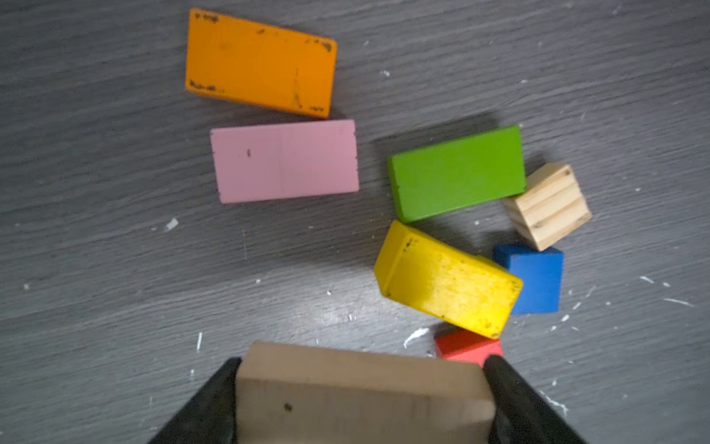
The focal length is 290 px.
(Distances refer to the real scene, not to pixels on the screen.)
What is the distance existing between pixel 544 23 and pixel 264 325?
0.195 metres

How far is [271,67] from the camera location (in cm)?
11.7

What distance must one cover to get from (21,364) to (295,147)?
6.58 inches

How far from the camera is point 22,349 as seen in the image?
14.4 centimetres

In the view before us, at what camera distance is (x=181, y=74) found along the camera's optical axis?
0.127 meters

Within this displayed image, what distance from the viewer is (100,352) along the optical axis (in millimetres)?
148

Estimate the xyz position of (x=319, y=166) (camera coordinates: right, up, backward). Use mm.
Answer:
(-15, 23, -125)

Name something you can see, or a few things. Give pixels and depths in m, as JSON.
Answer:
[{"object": "loose coloured blocks", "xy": [456, 172], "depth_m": 0.128}, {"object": "tan bar", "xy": [362, 404], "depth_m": 0.079}]

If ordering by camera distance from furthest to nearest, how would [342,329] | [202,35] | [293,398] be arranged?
[342,329]
[202,35]
[293,398]

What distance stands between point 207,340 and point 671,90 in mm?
268

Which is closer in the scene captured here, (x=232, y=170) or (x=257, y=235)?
(x=232, y=170)

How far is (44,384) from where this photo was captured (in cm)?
14.8

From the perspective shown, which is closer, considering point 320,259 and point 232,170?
point 232,170

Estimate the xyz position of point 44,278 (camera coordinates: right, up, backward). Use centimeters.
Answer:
(-14.5, -2.4, -13.9)

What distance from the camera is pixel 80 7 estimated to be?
118 mm

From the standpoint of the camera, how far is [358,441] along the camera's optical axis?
82 millimetres

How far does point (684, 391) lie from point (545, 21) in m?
0.226

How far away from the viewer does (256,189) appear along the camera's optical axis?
0.408ft
